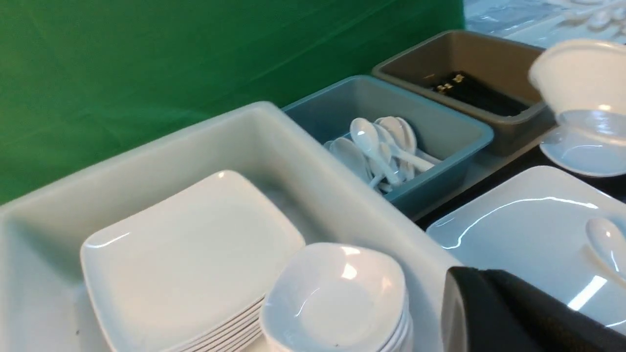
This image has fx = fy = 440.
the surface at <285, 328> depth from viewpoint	38 centimeters
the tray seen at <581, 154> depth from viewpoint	64 centimeters
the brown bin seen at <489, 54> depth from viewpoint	82 centimeters
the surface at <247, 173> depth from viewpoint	69 centimeters
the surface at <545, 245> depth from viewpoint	53 centimeters
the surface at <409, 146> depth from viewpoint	68 centimeters
